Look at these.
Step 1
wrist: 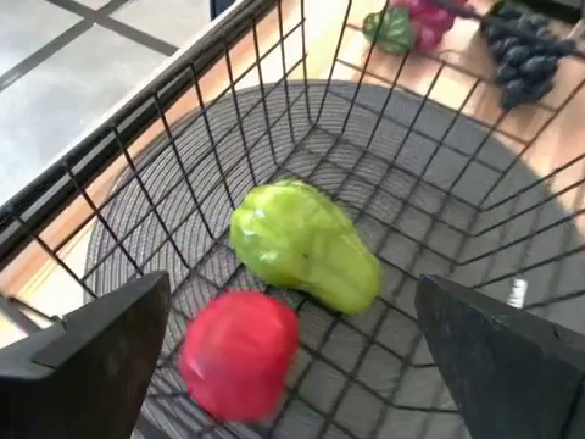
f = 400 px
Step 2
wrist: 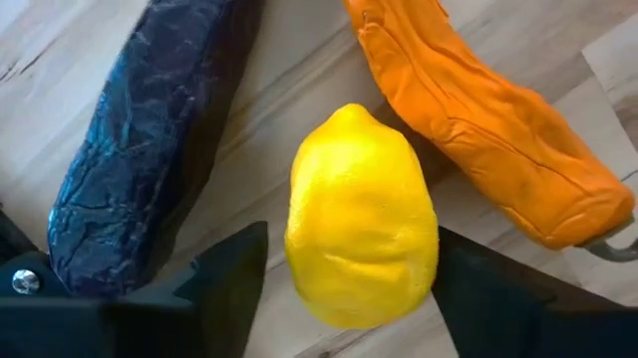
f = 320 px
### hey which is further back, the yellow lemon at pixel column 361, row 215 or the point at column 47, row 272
the point at column 47, row 272

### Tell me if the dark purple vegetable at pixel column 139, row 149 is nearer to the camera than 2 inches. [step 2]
no

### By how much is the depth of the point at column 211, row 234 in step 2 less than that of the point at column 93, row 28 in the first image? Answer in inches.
64.4 inches

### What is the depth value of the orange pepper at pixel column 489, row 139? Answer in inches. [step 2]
about 3.6 inches

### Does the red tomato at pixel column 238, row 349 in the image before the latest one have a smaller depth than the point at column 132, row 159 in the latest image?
no

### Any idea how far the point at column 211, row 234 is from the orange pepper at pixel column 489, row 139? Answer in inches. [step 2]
about 4.2 inches

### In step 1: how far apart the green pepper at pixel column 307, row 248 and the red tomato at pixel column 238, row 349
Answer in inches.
about 2.8 inches

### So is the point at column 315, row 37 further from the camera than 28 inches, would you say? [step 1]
no

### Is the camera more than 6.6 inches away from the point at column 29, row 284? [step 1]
yes

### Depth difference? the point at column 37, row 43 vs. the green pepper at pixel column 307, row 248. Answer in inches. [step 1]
about 57.2 inches

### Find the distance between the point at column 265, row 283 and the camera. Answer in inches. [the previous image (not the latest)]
about 10.7 inches

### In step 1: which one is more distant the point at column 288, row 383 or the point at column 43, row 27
the point at column 43, row 27

